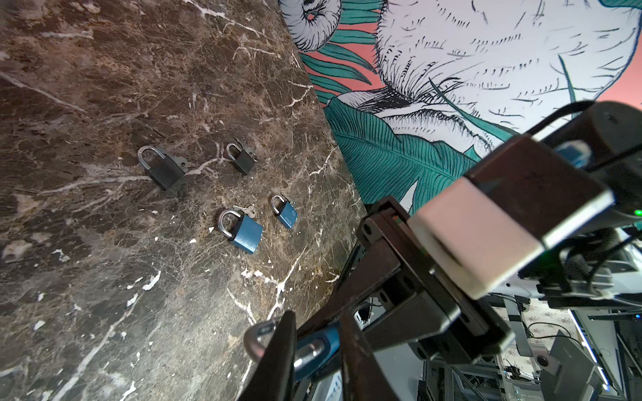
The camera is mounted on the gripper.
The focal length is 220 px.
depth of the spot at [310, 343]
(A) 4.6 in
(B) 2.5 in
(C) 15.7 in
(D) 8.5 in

A

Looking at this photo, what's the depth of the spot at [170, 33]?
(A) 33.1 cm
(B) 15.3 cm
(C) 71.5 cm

A

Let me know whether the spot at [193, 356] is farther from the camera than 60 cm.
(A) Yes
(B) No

B

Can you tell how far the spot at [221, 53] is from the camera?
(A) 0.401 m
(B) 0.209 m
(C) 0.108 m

A

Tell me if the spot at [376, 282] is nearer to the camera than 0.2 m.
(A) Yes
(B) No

A

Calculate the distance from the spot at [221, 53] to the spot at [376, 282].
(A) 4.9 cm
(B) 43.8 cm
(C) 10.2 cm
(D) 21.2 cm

B

